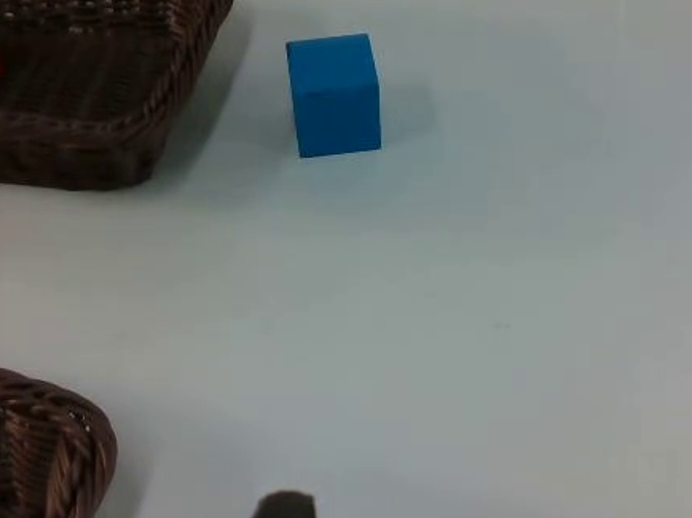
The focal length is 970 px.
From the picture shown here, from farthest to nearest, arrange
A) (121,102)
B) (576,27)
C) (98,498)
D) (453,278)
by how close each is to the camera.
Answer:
(576,27)
(121,102)
(453,278)
(98,498)

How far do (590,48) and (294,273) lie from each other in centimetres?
26.6

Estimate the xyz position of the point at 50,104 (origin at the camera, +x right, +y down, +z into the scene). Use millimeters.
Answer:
(-181, -95, 604)

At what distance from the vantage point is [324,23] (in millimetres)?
676

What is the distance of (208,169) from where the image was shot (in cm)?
58.1

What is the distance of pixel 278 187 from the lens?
0.568m

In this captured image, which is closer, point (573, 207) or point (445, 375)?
point (445, 375)

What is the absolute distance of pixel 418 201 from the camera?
1.821ft

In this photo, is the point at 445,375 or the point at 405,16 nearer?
the point at 445,375

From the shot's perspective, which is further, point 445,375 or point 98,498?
point 445,375

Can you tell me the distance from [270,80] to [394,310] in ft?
0.688

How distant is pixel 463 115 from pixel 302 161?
4.14 inches

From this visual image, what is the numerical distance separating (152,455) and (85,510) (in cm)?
8.8

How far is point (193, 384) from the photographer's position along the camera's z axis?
476mm

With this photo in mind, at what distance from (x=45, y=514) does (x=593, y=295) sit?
11.21 inches

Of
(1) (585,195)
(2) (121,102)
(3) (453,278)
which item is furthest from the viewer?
(2) (121,102)

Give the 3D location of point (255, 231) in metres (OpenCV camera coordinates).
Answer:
(-0.050, -0.015, 0.545)

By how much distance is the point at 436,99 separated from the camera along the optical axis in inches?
24.22

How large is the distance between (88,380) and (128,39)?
263 millimetres

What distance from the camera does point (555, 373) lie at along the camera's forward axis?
0.469 meters

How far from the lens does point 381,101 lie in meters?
0.616

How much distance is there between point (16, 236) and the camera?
551 millimetres

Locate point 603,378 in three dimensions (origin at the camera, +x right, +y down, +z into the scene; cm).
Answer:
(12.4, 5.8, 46.6)
